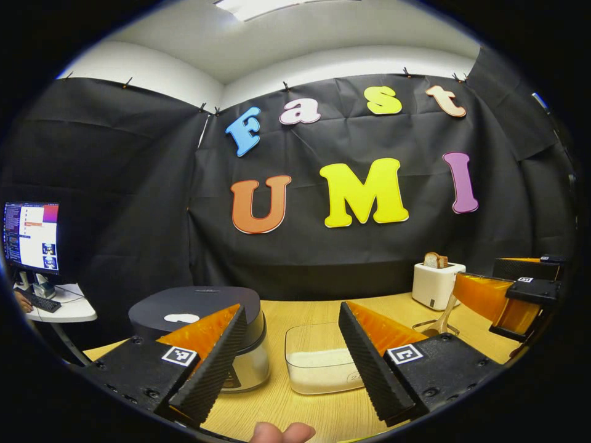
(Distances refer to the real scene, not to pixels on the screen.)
Operator: Give me the direct distance from the spot at pixel (411, 320) to the spot at pixel (455, 195). Roughly is fine.
Robot: Around 54 cm.
Operator: Please report the distance between the lens and the spot at pixel (450, 144). Roughly is fine.
Robot: Around 58 cm.
Operator: Say how far the spot at pixel (178, 107) is from the spot at pixel (231, 122). Roughly is fine.
Robot: Around 39 cm.
Operator: Please report the distance between the lens and the spot at pixel (411, 320). Roughly is fine.
Robot: Around 42 cm.
Operator: The spot at pixel (231, 122) farther than the spot at pixel (326, 149) by? Roughly is fine.
Robot: Around 21 cm.
Operator: what is the distance from camera to the spot at pixel (178, 107) minus the distance to the spot at pixel (380, 159)
Roughly is fine.
Robot: Around 17 cm.
Operator: Range to the spot at pixel (455, 195)? Roughly is fine.
Robot: Around 57 cm.
